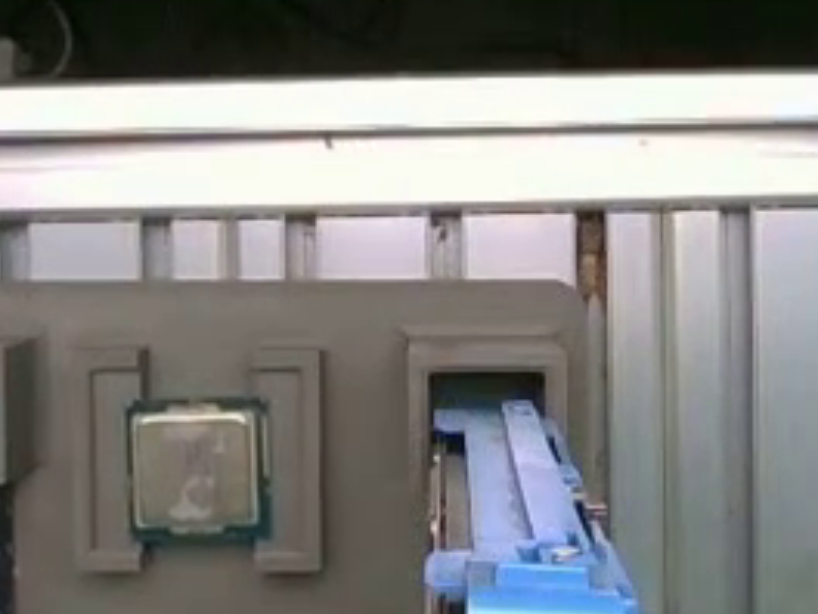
The width of the bare processor chip at (202,476) is 3.6cm.
In camera coordinates, the bare processor chip at (202,476) has a depth of 31.8cm.
Relative to the camera, the grey parts tray at (348,358) sits at a depth of 33.0cm.
